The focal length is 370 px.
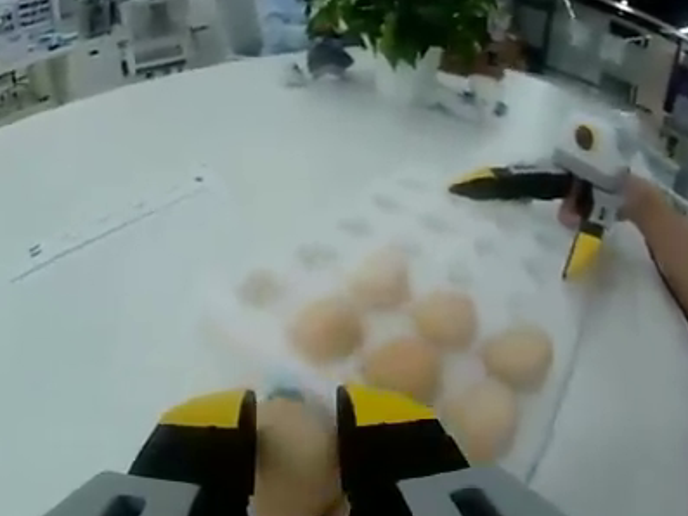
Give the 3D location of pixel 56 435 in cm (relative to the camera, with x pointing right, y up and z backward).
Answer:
(-16.1, -11.2, -14.7)

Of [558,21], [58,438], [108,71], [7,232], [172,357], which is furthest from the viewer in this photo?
[558,21]

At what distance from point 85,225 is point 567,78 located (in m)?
6.590

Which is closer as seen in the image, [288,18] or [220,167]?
[220,167]

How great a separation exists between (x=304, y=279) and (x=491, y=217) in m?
0.198

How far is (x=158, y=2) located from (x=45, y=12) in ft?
10.899

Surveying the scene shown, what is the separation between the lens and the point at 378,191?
348mm

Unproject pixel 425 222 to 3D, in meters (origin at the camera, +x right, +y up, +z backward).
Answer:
(0.071, 0.030, -0.312)

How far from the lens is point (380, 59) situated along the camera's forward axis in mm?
666

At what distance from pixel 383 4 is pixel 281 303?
618mm

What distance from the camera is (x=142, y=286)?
0.828 ft

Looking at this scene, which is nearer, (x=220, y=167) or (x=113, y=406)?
(x=113, y=406)

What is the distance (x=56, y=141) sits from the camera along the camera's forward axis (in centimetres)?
46.3

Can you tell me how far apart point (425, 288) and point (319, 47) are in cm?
76.9

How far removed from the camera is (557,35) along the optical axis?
4397mm

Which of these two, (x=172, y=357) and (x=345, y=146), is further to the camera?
(x=345, y=146)

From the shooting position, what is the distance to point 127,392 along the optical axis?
0.183 metres

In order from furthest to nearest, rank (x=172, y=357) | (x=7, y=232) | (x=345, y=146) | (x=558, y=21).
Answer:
(x=558, y=21)
(x=345, y=146)
(x=7, y=232)
(x=172, y=357)

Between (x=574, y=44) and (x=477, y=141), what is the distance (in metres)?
6.066

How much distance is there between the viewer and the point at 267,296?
8.88 inches

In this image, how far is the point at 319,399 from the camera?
171 millimetres

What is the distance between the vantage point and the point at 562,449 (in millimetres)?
180

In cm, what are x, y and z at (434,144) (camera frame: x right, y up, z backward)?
(14.2, 16.9, -53.3)
